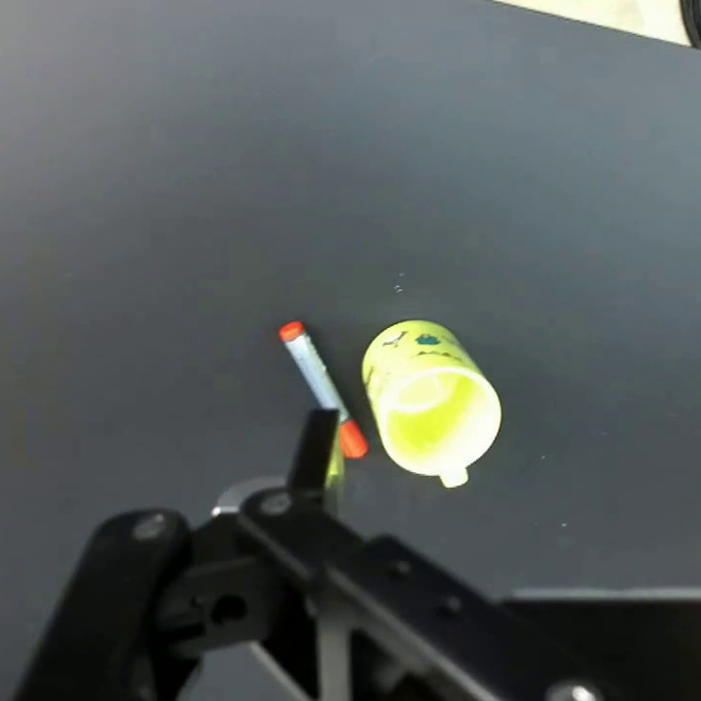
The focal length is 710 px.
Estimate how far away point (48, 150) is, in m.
0.47
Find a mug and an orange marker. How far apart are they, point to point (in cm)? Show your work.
Mug: at (449, 419), depth ≈ 56.2 cm
Orange marker: at (318, 375), depth ≈ 55.6 cm
Difference across the image ≈ 10.8 cm
Depth difference = 56.2 - 55.6 = 0.6 cm
Straight-line distance = √(difference across the image² + depth difference²) = √(10.8² + 0.6²) = 10.8 cm
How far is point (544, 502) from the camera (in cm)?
67.5
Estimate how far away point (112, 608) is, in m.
0.09
